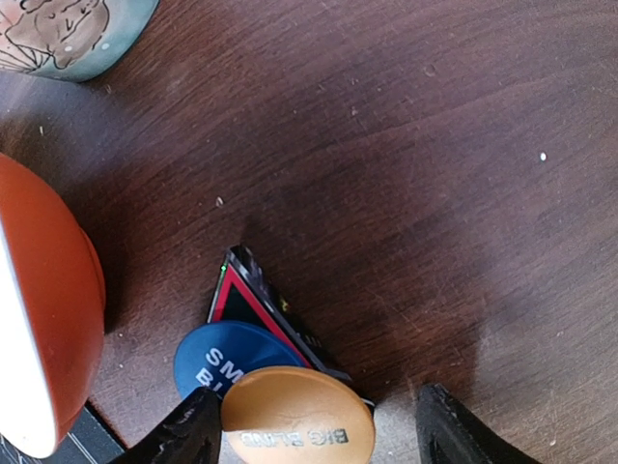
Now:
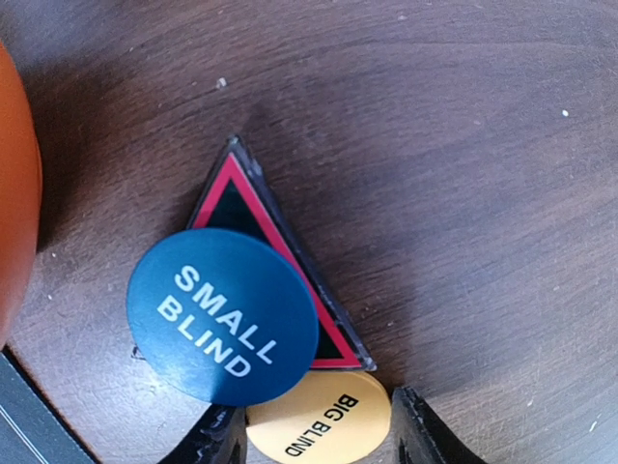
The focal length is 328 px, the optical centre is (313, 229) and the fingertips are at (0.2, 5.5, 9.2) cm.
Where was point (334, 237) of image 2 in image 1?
[326, 315]
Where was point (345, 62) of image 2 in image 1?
[311, 168]
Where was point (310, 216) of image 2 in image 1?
[304, 300]
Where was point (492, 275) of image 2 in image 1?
[483, 333]
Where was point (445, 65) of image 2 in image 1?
[403, 147]
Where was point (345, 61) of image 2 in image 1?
[311, 167]
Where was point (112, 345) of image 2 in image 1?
[171, 402]
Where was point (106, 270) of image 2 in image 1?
[161, 346]
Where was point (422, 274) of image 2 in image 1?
[409, 339]
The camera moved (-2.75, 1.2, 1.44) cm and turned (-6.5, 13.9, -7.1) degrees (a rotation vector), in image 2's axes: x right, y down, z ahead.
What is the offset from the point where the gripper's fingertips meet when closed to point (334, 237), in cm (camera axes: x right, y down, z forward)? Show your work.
Match in image 1: (326, 315)
Lens distortion: small
Without the rotation = (326, 315) rotated by (6.5, -13.9, 7.1) degrees = (238, 274)
Parallax in x = 238 - 334 = -96 px
Pixels from centre = 238 - 313 = -75 px
Depth = (focal length × move right - pixels from centre × move ahead) / parallax = (328 × (-2.75) - (-75) × 1.44) / (-96) = (-902 - (-108)) / (-96) = -794 / (-96) = 8.3 cm
Right of the camera = (x - centre x) × depth / focal length = (334 - 313) × 8.3 / 328 = 0.5 cm
Down from the camera = (y - centre y) × depth / focal length = (237 - 229) × 8.3 / 328 = 0.2 cm
Offset = (right, down, depth) - fingertips = (0.5, 0.2, 8.3) - (0.2, 5.5, 9.2) = (0.3, -5.3, -0.9) cm
Is that point where the fingertips would close? no
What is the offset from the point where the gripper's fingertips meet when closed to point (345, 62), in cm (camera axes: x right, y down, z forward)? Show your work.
Match in image 1: (311, 168)
Lens distortion: noticeable, but triangulation still works here
Without the rotation = (311, 168) rotated by (6.5, -13.9, 7.1) degrees = (239, 121)
Parallax in x = 239 - 345 = -106 px
Pixels from centre = 239 - 313 = -74 px
Depth = (focal length × move right - pixels from centre × move ahead) / parallax = (328 × (-2.75) - (-74) × 1.44) / (-106) = (-902 - (-106.56)) / (-106) = -795.44 / (-106) = 7.5 cm
Right of the camera ≈ 0.8 cm
Down from the camera ≈ -4.2 cm
Offset = (right, down, depth) - fingertips = (0.8, -4.2, 7.5) - (0.2, 5.5, 9.2) = (0.6, -9.7, -1.7) cm
Is that point where the fingertips would close? no
